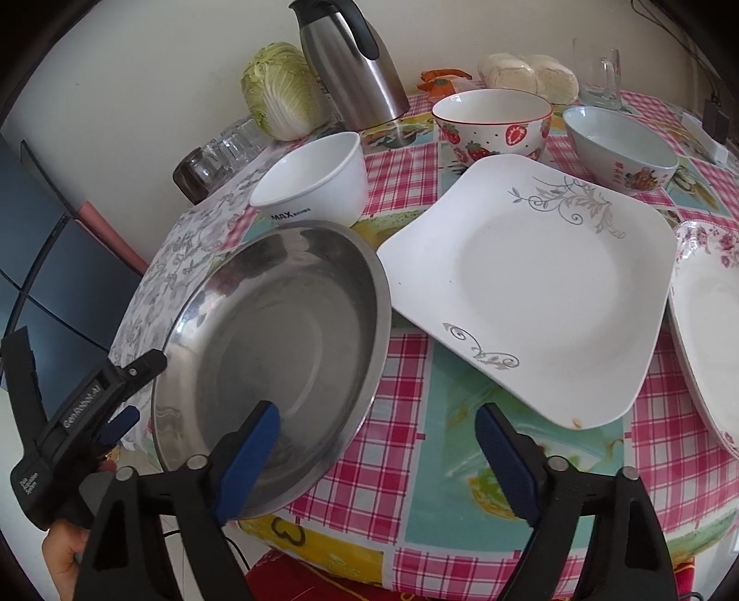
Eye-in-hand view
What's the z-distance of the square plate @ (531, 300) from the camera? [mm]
147 mm.

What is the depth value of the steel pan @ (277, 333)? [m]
0.218 m.

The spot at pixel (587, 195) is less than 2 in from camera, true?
No.

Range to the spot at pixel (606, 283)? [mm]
129 mm.

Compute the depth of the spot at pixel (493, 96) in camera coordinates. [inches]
8.2 in.

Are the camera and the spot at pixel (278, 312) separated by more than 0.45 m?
No.

